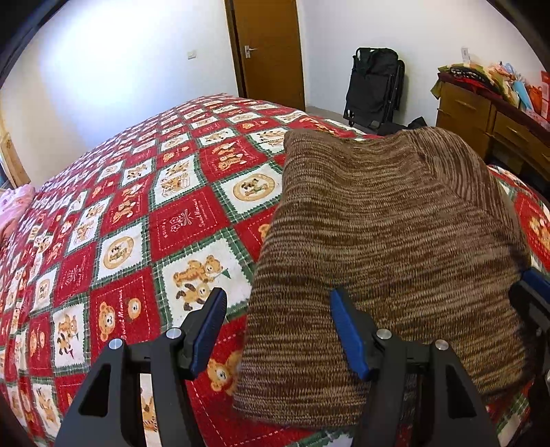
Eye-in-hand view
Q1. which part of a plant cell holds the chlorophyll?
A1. the chloroplasts

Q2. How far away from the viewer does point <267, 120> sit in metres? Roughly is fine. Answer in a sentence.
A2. The range from the camera to point <267, 120> is 0.45 m.

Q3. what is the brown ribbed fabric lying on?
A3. a red patterned bedspread

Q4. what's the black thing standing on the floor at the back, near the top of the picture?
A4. a backpack

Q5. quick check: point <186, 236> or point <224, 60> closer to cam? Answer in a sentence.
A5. Of point <186, 236> and point <224, 60>, the one in front from the camera's view is point <186, 236>.

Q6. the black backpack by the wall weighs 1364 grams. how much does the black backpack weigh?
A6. 1364 grams

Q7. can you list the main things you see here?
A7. brown knit garment, patterned red bedspread, backpack, wooden door, wooden cabinet, black gripper fingers

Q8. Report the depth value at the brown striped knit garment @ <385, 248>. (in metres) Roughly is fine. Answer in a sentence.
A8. Along the camera's viewing axis, the brown striped knit garment @ <385, 248> is 0.11 m out.

